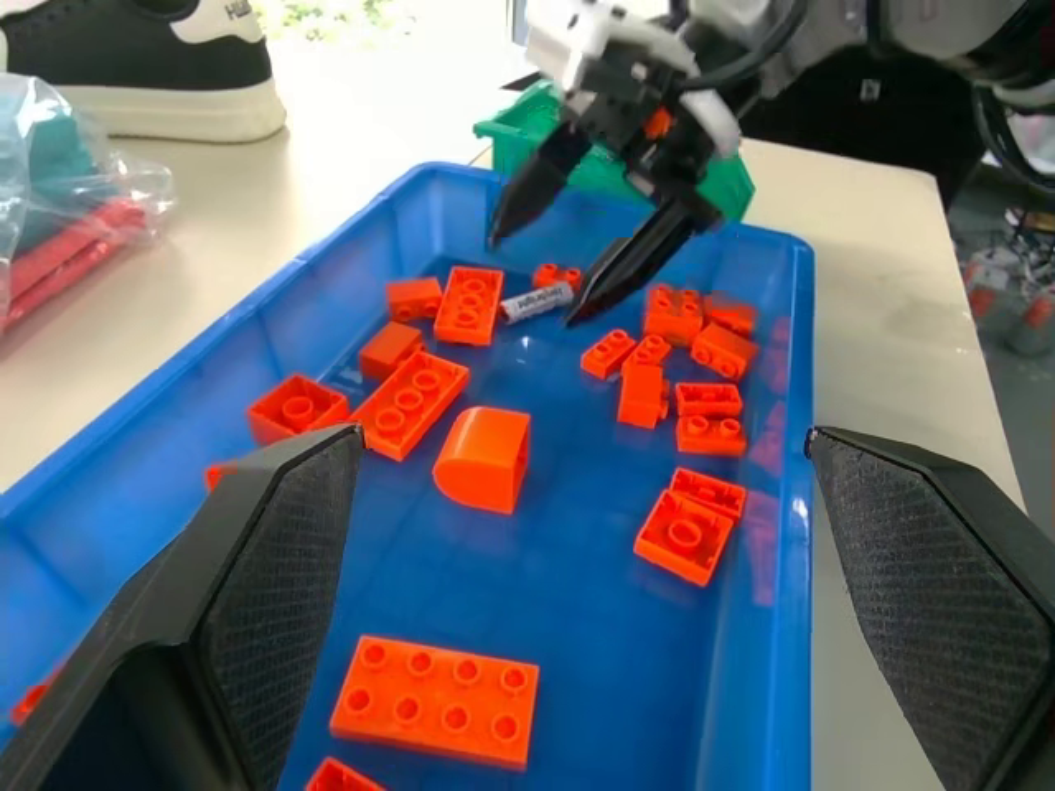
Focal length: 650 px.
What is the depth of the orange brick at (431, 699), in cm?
19.7
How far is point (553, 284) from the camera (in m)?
0.376
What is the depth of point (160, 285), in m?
0.387
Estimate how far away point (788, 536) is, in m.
0.188
